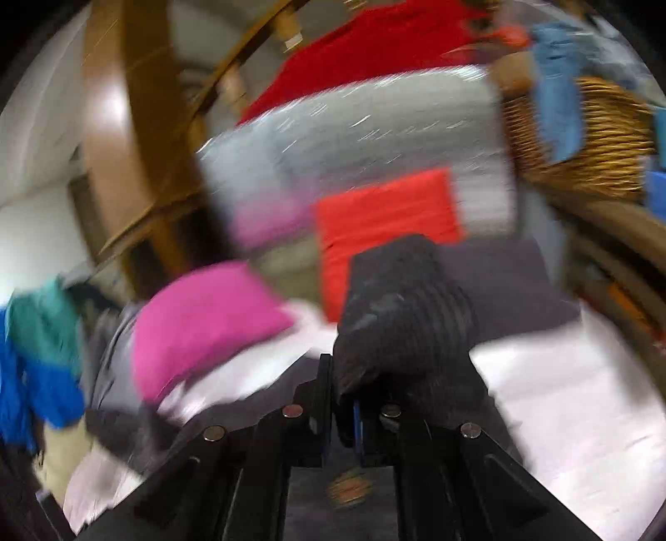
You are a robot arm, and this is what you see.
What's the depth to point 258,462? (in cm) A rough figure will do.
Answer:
Roughly 5 cm.
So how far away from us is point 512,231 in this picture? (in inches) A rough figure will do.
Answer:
Roughly 25 in.
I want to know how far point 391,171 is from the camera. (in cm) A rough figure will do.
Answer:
Roughly 67 cm.
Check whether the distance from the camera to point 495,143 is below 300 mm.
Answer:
No.
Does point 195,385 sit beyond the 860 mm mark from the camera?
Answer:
No.
